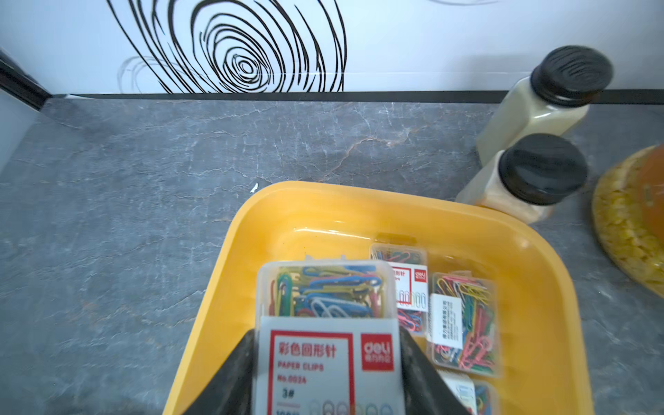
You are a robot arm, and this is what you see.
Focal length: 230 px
Along the viewing direction, how far away is point 498,73?
=> 29.3 cm
How far is point 170,182 located from point 498,73?
=> 44.7 cm
Point 478,200 and point 170,182: which is further from the camera?
=> point 170,182
what is distance of point 53,81 to the camera
=> 42.7 cm
How far is point 299,122 from me, looking through this camera?
=> 31.6 cm
Need depth of point 594,188 from the camera.
=> 23.4 cm
